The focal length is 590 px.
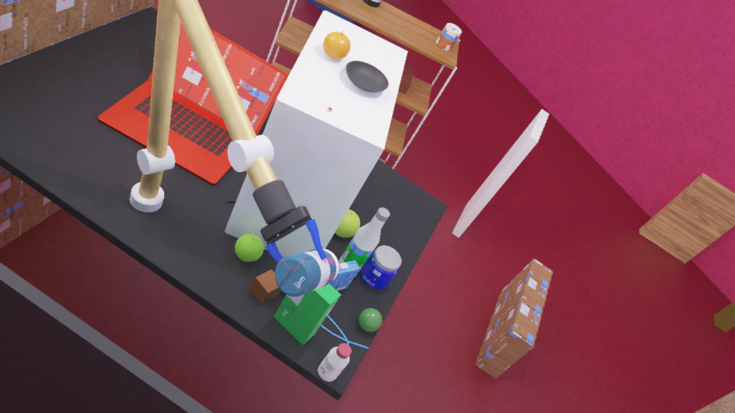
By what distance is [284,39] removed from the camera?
2618mm

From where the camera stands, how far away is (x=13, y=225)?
2021 mm

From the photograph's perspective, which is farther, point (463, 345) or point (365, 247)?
point (463, 345)

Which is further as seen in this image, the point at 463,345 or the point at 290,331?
the point at 463,345

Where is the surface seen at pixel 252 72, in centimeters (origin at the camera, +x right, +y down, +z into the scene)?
(-33.0, -38.4, 168.2)

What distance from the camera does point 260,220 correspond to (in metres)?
1.413

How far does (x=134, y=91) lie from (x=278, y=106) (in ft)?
2.181

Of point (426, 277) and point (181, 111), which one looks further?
point (426, 277)

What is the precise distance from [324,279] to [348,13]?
169.6cm

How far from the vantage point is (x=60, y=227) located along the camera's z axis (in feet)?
7.158

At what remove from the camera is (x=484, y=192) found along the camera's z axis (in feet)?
9.452

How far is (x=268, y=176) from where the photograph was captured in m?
1.047

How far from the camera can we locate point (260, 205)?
1.039m

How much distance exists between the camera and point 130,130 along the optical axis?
1.542 m

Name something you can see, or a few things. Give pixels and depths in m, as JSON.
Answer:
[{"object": "block", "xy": [265, 287], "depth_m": 1.344}, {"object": "bottle", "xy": [365, 239], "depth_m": 1.436}, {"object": "jar", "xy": [381, 267], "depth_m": 1.485}, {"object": "ball", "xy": [370, 319], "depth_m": 1.404}]

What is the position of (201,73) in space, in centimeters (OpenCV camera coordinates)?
(-47.7, -38.3, 168.9)

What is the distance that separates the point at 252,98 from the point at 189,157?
0.864ft

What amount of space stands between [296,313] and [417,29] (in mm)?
1705
